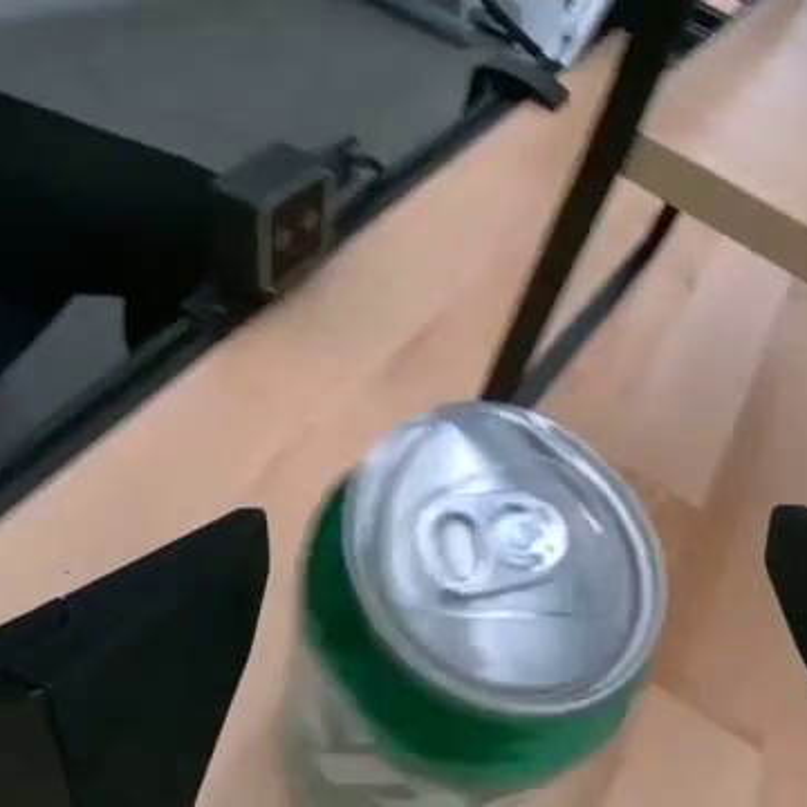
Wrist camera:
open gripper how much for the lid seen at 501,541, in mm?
I'd estimate 56 mm.
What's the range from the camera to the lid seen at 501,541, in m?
Around 0.119 m.
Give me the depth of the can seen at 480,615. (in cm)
11.1 cm.
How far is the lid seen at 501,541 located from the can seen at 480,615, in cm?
Just about 1.3 cm.
